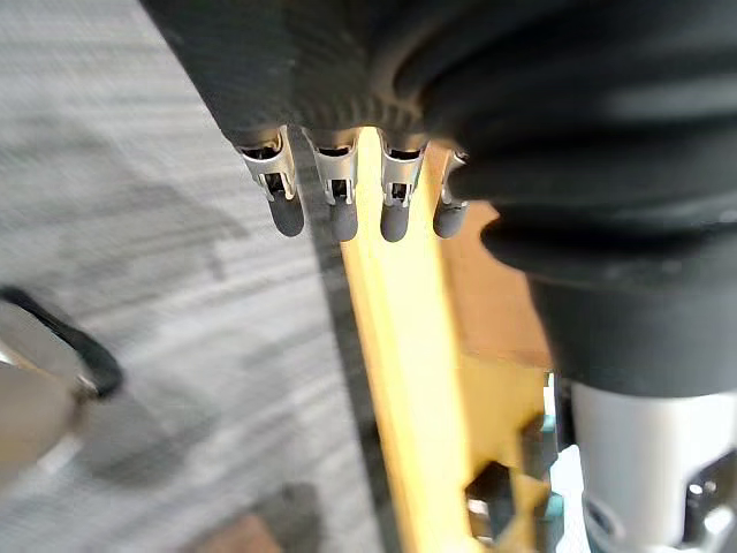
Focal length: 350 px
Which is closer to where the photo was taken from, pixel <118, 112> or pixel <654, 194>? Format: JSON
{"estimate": "pixel <654, 194>"}
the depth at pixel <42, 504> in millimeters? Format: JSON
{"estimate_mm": 421}
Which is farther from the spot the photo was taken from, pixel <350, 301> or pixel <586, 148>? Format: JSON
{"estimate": "pixel <350, 301>"}
